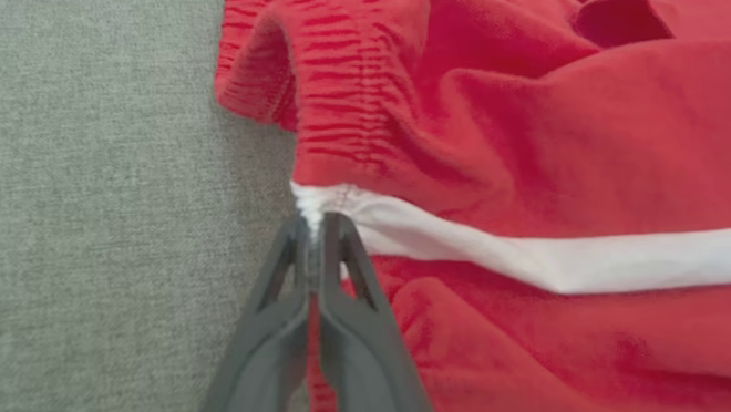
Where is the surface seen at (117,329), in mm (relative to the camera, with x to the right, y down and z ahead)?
(-53, 27, 113)

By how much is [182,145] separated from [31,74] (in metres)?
0.050

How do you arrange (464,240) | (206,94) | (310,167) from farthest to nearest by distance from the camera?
(206,94)
(464,240)
(310,167)

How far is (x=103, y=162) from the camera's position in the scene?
133 mm

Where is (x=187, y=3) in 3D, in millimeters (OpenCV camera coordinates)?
(-60, -69, 176)

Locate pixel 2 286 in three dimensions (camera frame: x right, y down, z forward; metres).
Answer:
(-0.079, 0.018, 0.111)

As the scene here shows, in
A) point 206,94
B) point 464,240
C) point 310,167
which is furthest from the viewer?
point 206,94

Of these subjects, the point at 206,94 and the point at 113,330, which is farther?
the point at 206,94

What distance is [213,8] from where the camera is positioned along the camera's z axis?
17.7cm

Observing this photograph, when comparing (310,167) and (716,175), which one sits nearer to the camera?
(310,167)

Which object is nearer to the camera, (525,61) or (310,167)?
(310,167)

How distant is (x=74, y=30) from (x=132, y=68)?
0.025 m

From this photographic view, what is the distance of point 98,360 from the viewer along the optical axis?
0.109 m

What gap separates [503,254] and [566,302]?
2.2cm

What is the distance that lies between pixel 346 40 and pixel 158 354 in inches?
3.01

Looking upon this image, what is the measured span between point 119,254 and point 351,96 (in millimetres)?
65

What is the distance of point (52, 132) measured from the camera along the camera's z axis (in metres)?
0.134

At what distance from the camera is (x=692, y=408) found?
14.2 cm

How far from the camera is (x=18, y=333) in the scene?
0.353ft

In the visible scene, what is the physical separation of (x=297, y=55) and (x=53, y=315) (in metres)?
0.076

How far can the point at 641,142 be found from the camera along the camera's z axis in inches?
5.53

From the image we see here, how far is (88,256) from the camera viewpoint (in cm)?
11.9

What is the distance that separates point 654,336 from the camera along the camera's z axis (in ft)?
0.460
